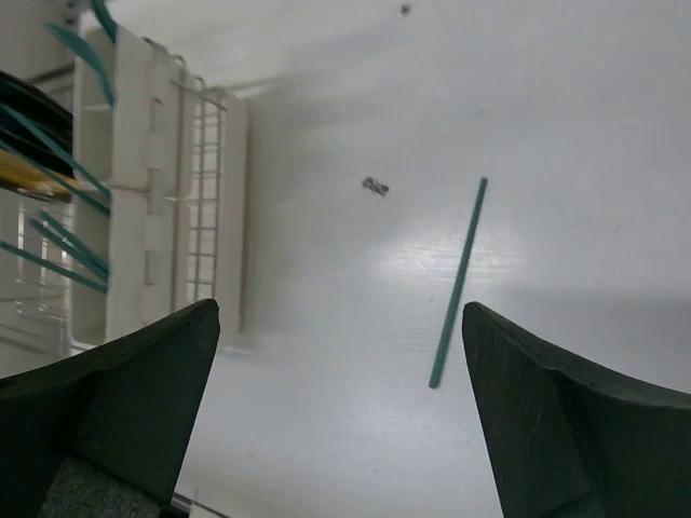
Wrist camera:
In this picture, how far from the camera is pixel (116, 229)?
32.7 cm
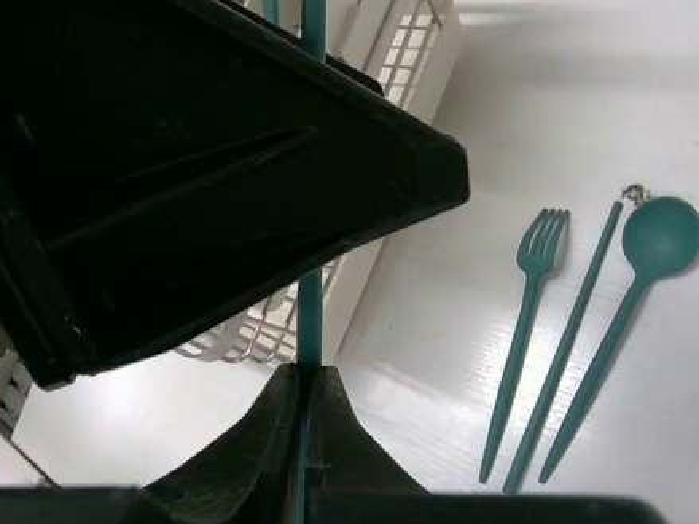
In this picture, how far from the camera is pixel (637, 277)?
36.2 cm
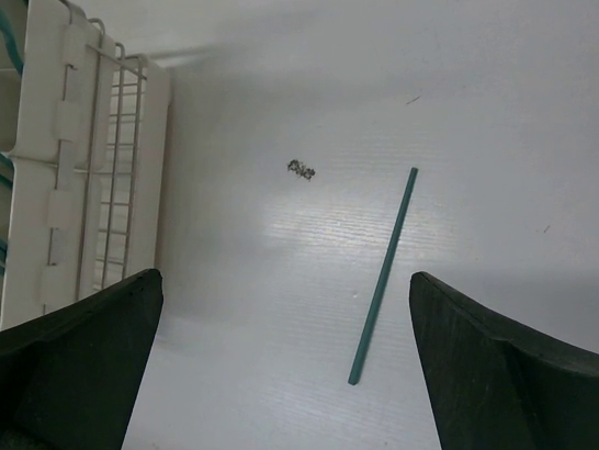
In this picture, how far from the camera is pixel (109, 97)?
39.0 cm
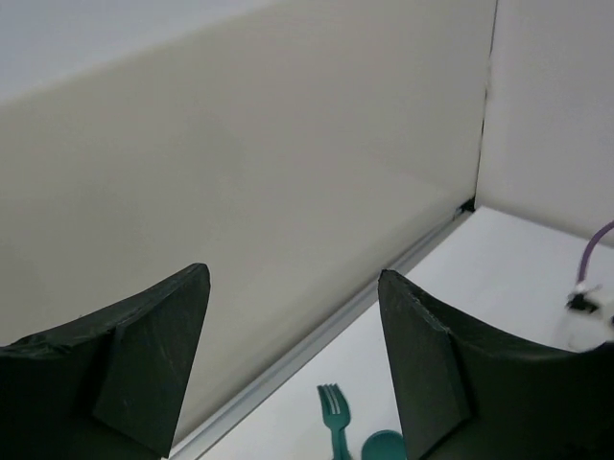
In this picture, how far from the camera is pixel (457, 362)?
7.2 cm
